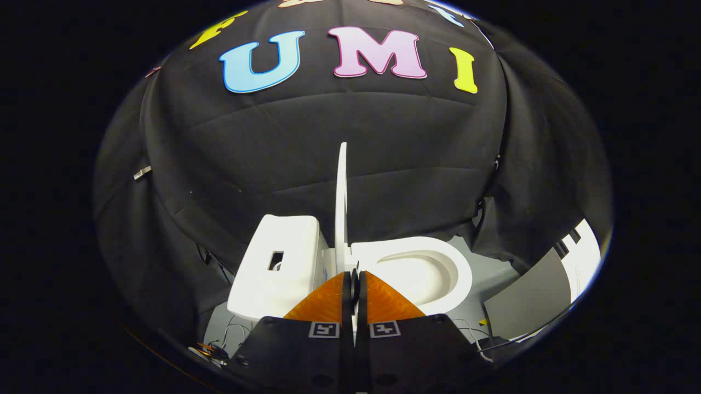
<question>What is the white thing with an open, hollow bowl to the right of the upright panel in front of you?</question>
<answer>A toilet</answer>
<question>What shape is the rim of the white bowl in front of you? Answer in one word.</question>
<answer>Oval</answer>
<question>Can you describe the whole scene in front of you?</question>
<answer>A white toilet lies in front of my gripper, which has two orange fingers with black-and-white square markers near their bases. Behind it hangs a dark cloth backdrop with large colourful letters along the top. The wide-angle view is rounded, with black around its edges.</answer>
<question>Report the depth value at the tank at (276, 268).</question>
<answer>The scene depth at the tank at (276, 268) is 370 mm.</answer>
